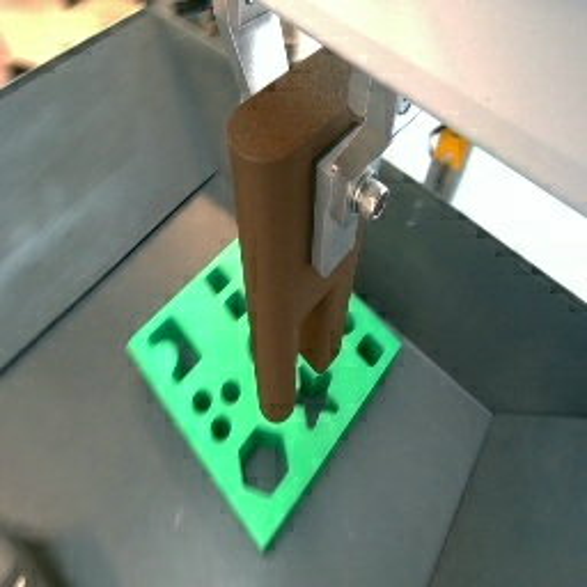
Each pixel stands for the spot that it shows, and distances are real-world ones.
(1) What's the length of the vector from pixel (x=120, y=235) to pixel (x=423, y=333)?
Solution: 437 mm
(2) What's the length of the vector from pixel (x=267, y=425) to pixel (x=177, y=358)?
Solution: 119 mm
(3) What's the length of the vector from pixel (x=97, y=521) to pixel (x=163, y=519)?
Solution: 71 mm
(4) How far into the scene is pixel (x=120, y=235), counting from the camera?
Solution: 520 mm
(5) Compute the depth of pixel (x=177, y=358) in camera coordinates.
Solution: 409 mm
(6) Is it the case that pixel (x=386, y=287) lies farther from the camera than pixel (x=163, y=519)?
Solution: yes
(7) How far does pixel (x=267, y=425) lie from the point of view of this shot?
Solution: 376 mm
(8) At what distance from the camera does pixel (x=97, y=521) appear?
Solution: 379 mm
